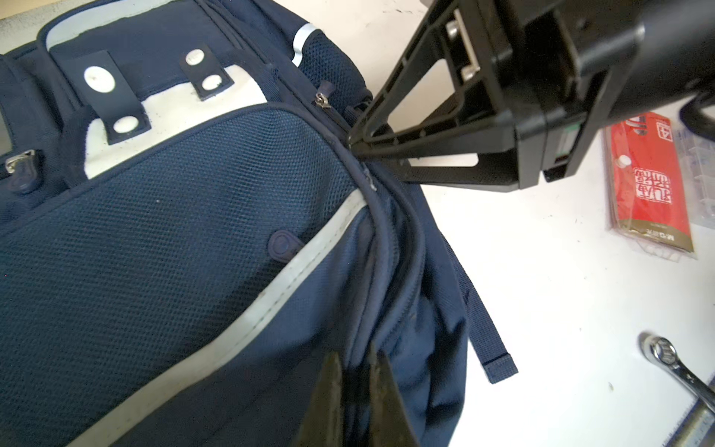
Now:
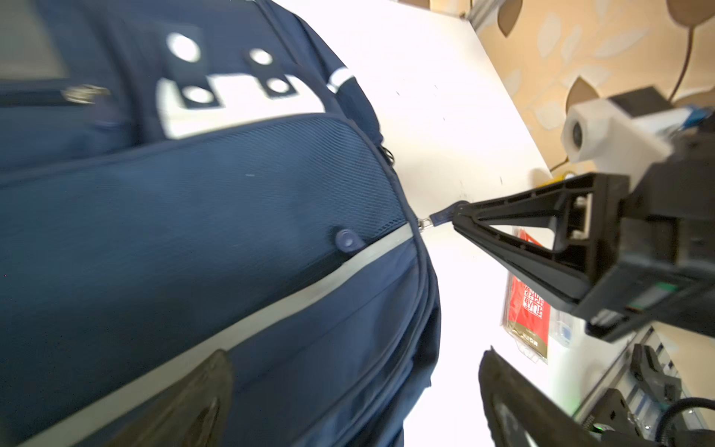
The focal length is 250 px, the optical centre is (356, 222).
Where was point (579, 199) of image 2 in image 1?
moved
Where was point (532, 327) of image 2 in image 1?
[660, 219]
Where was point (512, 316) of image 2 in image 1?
[625, 213]
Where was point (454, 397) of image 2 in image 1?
[565, 327]
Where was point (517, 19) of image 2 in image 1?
out of view
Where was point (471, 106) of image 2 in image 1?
out of view
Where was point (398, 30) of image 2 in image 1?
out of view
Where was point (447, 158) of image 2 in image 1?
hidden
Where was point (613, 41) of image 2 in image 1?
out of view
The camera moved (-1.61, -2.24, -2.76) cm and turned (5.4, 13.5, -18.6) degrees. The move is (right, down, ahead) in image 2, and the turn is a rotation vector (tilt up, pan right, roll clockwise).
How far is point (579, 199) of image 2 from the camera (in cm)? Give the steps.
Same point in image 1: it moved, so can't triangulate
Depth by eye ≈ 15.6 cm
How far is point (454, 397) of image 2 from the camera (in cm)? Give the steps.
Same point in image 1: (565, 327)
Lens distortion: small, but non-square pixels can throw off triangulation
Depth by eye ≈ 26.8 cm
